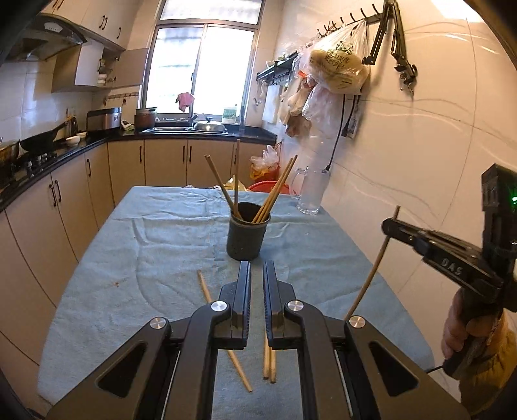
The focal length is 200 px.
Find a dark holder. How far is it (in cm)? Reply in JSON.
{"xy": [245, 235], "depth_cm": 37.3}
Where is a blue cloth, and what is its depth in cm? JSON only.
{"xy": [135, 273], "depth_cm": 31.2}
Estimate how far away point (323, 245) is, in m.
0.51
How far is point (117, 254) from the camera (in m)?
0.34
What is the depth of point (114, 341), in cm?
18.6
